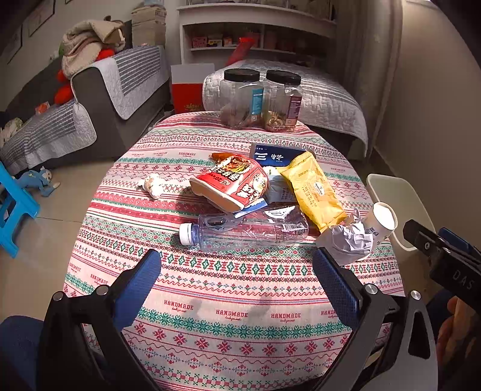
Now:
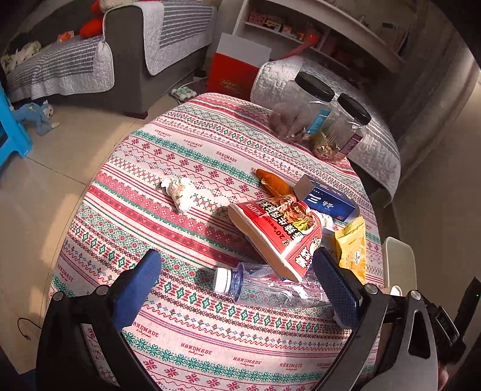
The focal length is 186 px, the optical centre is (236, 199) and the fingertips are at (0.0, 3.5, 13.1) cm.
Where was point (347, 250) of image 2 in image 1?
[300, 181]
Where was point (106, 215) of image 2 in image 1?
[102, 217]
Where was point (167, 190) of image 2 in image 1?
[143, 187]
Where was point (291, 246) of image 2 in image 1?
[228, 184]
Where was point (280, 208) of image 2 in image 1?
[220, 165]
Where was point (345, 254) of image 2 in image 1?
[300, 185]
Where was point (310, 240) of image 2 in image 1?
[250, 178]
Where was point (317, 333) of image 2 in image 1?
[307, 276]
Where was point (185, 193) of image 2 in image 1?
[154, 183]
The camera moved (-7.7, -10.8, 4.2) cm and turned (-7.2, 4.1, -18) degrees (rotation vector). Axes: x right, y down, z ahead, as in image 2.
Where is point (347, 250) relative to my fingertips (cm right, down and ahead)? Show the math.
Same point in image 1: (300, 181)
Lens distortion: too large to triangulate
Estimated depth ≈ 23.4 cm
Right of the camera ≈ 16.5 cm
Down from the camera ≈ 7.7 cm
From the fingertips = (right, down, depth) − fingertips = (16.5, 7.7, 23.4) − (0.0, 3.5, 13.1) = (16.5, 4.2, 10.3) cm
Between the fingers? no
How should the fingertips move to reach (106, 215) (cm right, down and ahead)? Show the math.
Same point in image 1: (102, 217)
Lens distortion: too large to triangulate
Estimated depth ≈ 22.3 cm
Right of the camera ≈ -19.2 cm
Down from the camera ≈ 2.4 cm
From the fingertips = (right, down, depth) − fingertips = (-19.2, 2.4, 22.3) − (0.0, 3.5, 13.1) = (-19.2, -1.1, 9.2) cm
Between the fingers? no
